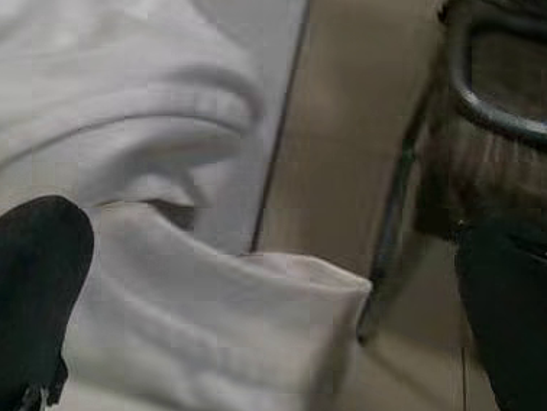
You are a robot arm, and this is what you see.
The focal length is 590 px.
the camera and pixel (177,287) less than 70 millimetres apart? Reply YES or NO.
NO

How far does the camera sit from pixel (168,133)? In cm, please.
15.2 centimetres

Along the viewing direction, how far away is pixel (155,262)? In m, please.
0.138 metres

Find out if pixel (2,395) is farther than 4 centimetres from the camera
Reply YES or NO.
YES

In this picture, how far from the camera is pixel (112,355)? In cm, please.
13.2 centimetres

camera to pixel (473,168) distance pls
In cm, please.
59.1 centimetres

